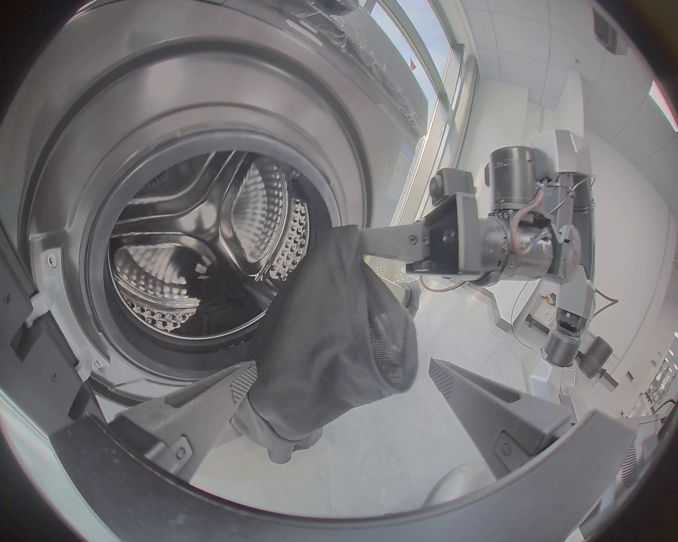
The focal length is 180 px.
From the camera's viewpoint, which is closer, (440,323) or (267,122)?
(267,122)

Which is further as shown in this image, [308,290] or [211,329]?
[211,329]

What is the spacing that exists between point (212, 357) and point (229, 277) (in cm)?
28.2

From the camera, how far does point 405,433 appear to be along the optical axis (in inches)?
18.22

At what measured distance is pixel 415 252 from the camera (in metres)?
0.147

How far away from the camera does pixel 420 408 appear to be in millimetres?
560

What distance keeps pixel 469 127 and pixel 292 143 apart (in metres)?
2.595

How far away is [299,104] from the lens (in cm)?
13.5

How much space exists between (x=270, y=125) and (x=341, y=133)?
3.48 inches

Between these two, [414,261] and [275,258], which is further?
[275,258]

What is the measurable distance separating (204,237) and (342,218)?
0.335 m

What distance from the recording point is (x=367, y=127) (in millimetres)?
199

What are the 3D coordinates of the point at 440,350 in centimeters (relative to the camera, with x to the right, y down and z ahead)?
(58.3, 45.3, 91.3)

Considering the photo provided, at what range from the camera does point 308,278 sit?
13.5 cm

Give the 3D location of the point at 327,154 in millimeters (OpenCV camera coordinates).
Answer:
(-12, -137, 193)

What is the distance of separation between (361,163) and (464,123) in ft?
8.082

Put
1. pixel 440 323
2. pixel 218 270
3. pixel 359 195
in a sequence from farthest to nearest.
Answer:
pixel 440 323
pixel 218 270
pixel 359 195

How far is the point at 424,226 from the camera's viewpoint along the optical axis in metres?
0.143

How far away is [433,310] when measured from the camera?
134.3cm

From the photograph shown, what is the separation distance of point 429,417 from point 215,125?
0.901 meters

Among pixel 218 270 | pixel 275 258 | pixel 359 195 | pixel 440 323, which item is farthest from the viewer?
pixel 440 323

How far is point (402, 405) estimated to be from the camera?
56.3 centimetres

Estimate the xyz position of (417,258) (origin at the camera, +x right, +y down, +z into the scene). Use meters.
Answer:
(0.067, -0.010, 0.148)
